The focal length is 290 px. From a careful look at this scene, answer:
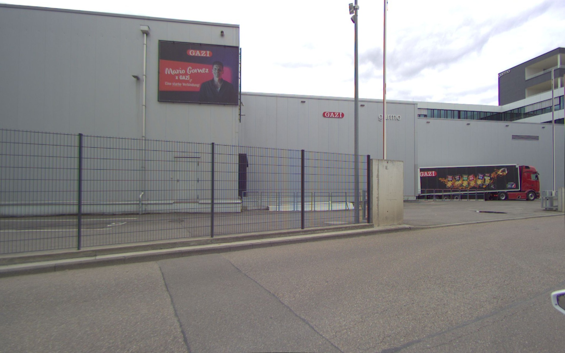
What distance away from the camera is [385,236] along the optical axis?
769 cm

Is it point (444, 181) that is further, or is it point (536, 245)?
point (444, 181)

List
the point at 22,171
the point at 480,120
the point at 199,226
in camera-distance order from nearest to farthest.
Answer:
the point at 199,226 → the point at 22,171 → the point at 480,120

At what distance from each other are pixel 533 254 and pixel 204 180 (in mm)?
12923

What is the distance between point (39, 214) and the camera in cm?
1327

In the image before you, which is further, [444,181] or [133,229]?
[444,181]

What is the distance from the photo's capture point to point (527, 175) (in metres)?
33.2

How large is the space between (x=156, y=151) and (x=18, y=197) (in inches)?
251

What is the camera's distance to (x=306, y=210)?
15.1 meters

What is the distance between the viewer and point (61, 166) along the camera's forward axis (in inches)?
544

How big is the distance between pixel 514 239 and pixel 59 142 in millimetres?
18154

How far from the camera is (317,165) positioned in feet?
90.7

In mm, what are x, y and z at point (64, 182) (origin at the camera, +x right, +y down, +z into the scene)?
(-10511, 160, 13828)

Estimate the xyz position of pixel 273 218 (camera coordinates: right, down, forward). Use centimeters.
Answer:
(-46, 152, 1157)

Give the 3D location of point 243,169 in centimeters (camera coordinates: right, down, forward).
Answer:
(-321, -70, 2249)

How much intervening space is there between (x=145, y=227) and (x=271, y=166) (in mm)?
18462

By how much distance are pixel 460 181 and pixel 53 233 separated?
115ft

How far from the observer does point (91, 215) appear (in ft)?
42.8

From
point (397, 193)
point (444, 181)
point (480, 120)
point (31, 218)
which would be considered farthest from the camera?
point (480, 120)

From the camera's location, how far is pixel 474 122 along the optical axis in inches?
1443

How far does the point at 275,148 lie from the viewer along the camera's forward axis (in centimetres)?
2705

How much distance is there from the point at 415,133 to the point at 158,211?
31.6 m
